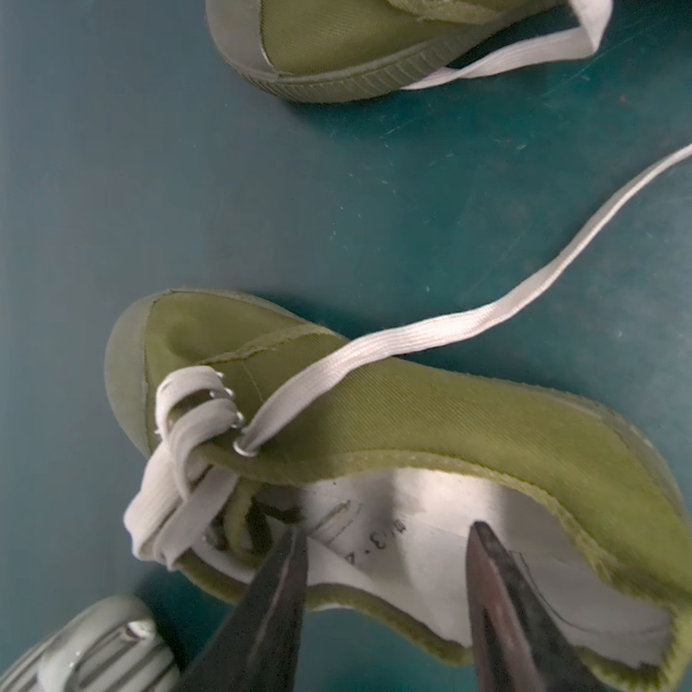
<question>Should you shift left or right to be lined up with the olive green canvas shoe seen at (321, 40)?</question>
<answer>left</answer>
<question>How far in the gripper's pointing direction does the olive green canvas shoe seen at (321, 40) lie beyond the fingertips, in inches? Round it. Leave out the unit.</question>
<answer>5</answer>
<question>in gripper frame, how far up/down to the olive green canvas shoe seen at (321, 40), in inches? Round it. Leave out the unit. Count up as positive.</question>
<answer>4</answer>
